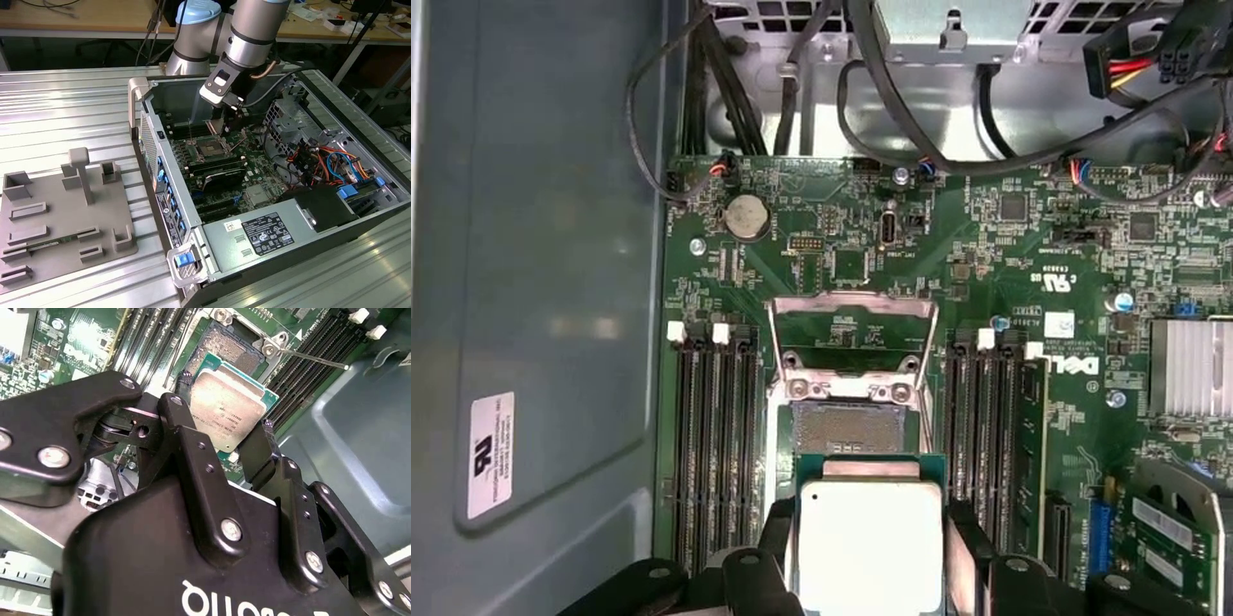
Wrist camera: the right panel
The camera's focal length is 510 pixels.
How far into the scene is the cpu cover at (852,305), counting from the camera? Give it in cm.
It's about 23.5 cm away.
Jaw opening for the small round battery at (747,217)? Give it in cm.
Close to 1.9 cm.
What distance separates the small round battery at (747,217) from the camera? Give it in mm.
Estimated at 236 mm.
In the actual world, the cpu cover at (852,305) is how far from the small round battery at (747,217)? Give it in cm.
Just about 6.4 cm.
